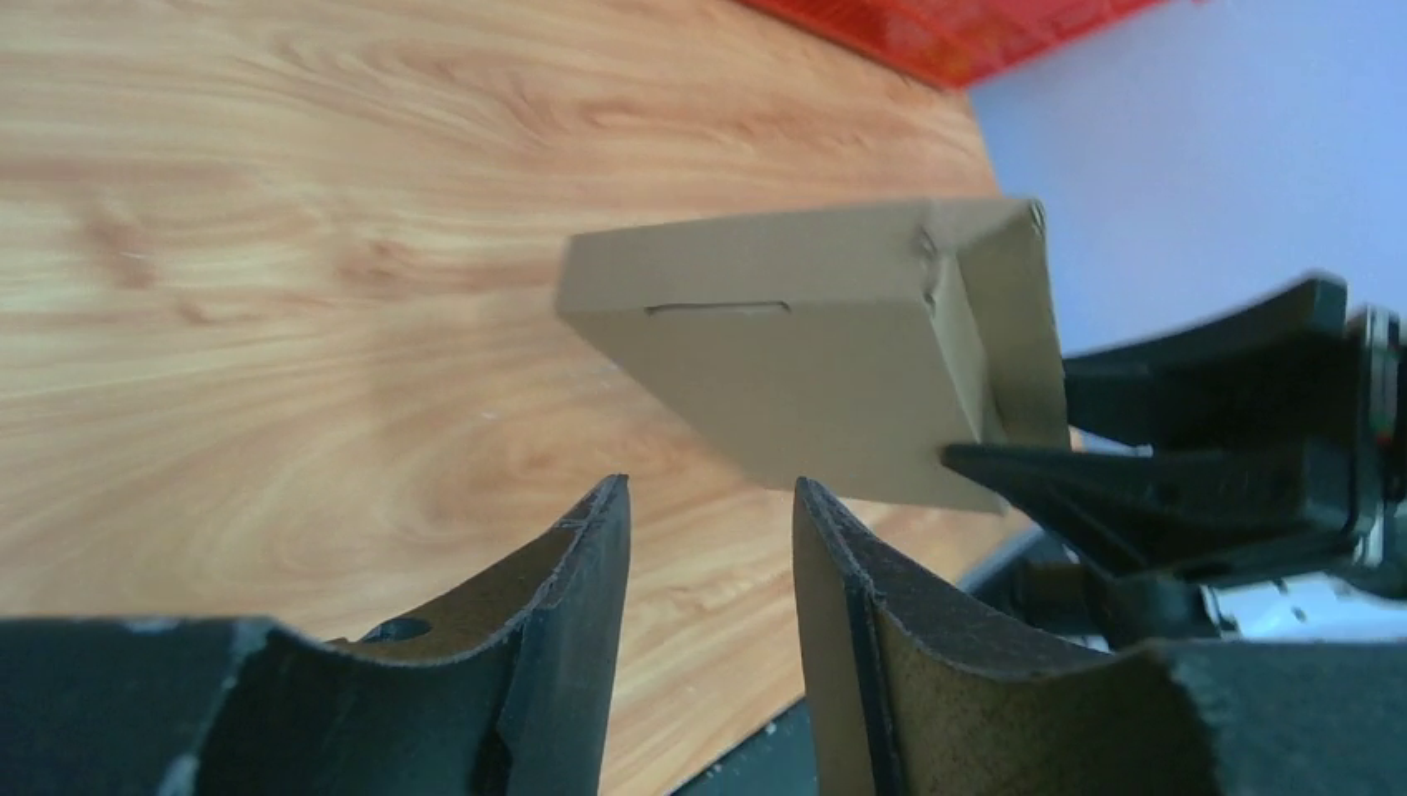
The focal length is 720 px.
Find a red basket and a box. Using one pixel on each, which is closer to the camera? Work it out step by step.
Red basket: pixel (949, 42), depth ≈ 64.1 cm
Box: pixel (837, 335), depth ≈ 21.8 cm
Compare the depths: 21.8 < 64.1
Answer: box
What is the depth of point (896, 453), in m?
0.292
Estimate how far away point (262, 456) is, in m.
0.264
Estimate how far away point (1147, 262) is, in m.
0.759
